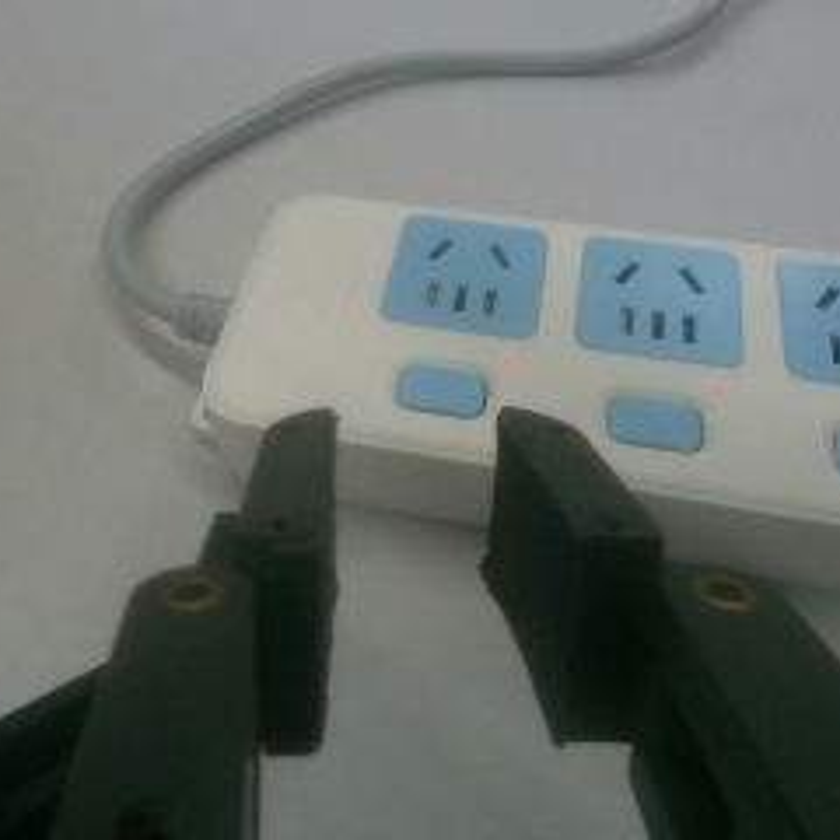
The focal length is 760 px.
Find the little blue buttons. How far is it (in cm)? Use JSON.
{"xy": [442, 386], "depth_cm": 15.4}
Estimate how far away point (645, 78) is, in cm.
25.8
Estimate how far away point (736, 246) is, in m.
0.173
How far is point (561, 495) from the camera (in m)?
0.080
